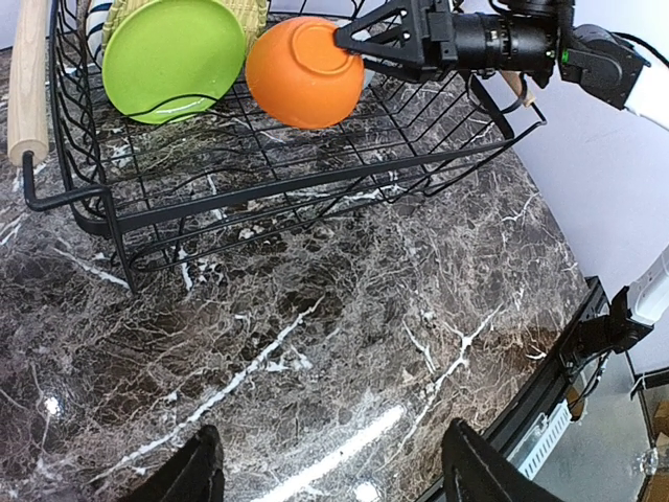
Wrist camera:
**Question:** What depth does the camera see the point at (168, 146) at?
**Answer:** Around 0.347 metres

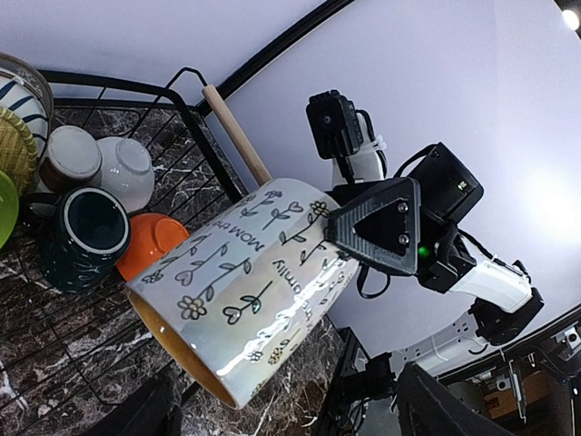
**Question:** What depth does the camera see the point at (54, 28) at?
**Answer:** Around 0.280 metres

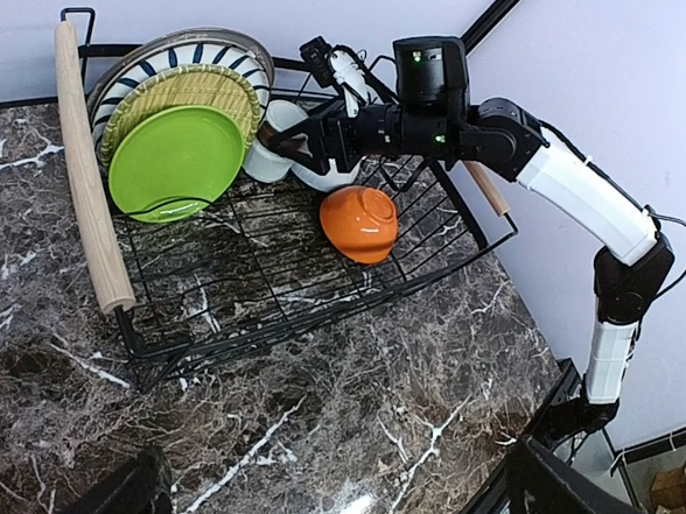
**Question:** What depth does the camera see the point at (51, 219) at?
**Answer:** Around 0.342 metres

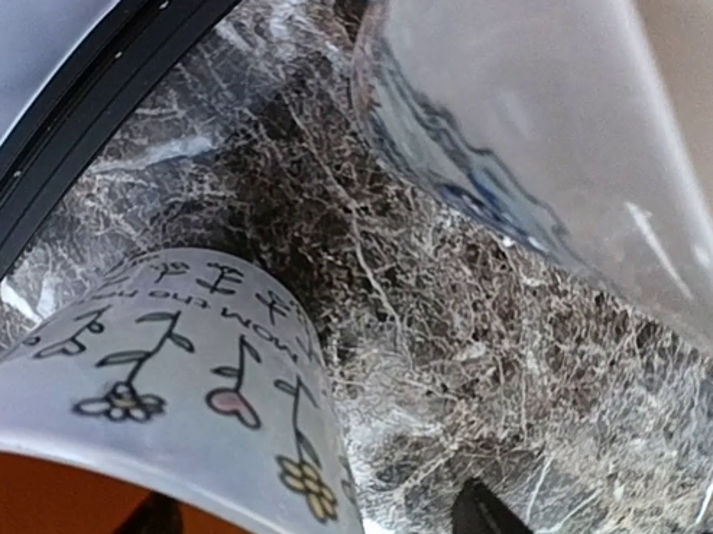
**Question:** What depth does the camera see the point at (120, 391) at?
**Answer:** Around 0.053 metres

